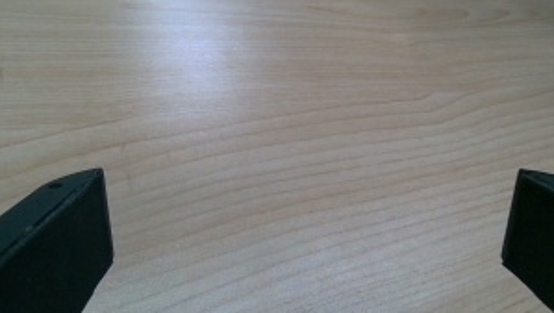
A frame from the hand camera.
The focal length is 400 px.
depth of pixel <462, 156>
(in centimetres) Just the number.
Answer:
19.5
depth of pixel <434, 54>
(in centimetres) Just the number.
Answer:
25.9
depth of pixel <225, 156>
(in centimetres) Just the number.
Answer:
16.2
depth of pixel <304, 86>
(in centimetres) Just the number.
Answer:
20.6
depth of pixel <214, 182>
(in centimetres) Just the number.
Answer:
15.2
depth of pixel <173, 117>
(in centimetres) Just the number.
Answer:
17.0
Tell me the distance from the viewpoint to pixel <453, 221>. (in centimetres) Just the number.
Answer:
16.5
